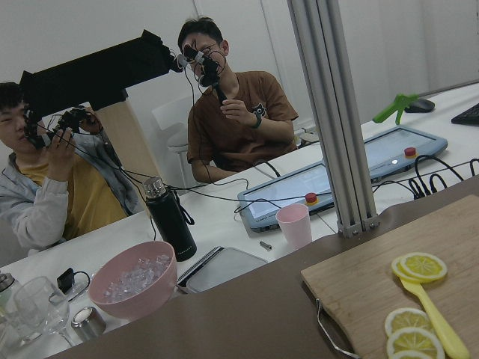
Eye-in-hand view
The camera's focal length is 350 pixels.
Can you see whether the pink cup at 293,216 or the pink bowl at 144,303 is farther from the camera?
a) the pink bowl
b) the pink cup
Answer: b
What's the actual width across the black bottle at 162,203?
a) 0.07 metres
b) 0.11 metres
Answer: a
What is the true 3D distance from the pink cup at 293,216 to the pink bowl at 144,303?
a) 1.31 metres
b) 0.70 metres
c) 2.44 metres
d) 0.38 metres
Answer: d
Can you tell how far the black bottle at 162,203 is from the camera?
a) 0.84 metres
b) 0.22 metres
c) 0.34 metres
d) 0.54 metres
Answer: a
